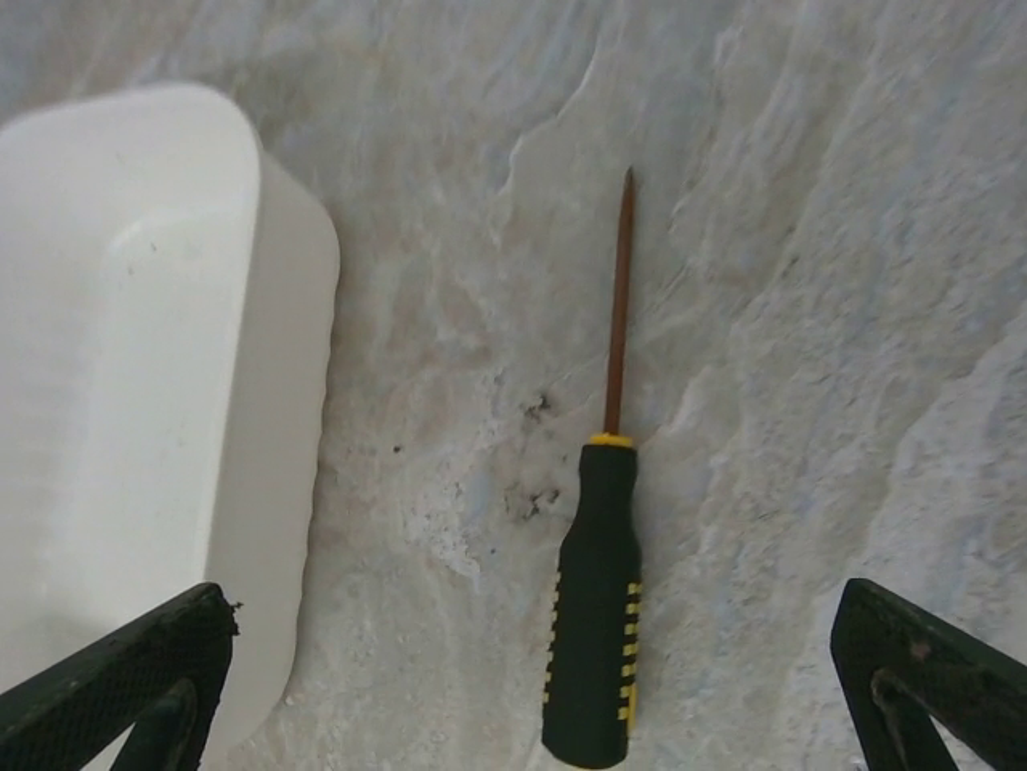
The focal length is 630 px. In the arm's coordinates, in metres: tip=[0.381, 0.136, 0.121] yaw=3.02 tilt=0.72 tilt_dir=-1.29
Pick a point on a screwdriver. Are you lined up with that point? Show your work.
Screwdriver: at (594, 641)
Going straight down, the gripper lands at: (636, 566)
Offset right in the image ≈ -0.011 m
Offset up in the image ≈ -0.019 m
Image right, in the arm's axes = (cos(yaw), sin(yaw)) = (cos(3.02), sin(3.02)) = (-0.993, 0.121)
Image up, in the arm's axes = (-sin(yaw), cos(yaw)) = (-0.121, -0.993)
Move = offset right * image right + offset up * image up = -0.011 * (-0.993, 0.121) + (-0.019) * (-0.121, -0.993) = (0.013, 0.018) m
Goal = tip + move = (0.381, 0.136) + (0.013, 0.018) = (0.394, 0.154) m
Length of the move = sqrt(0.013^2 + 0.018^2) = 0.022 m
Lined up (within 0.02 m)? 0.022 >= 0.02, so no
